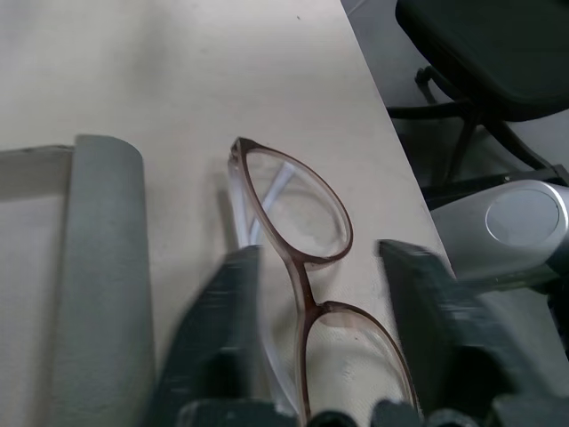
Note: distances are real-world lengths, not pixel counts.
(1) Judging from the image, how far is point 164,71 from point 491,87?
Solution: Approximately 27.2 in.
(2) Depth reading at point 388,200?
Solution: 6.0 in.
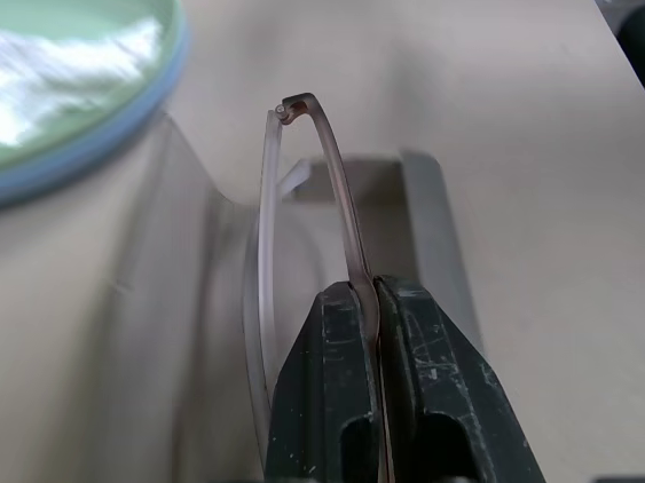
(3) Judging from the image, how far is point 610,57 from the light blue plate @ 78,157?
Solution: Approximately 10.7 in.
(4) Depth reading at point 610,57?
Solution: 9.7 in.
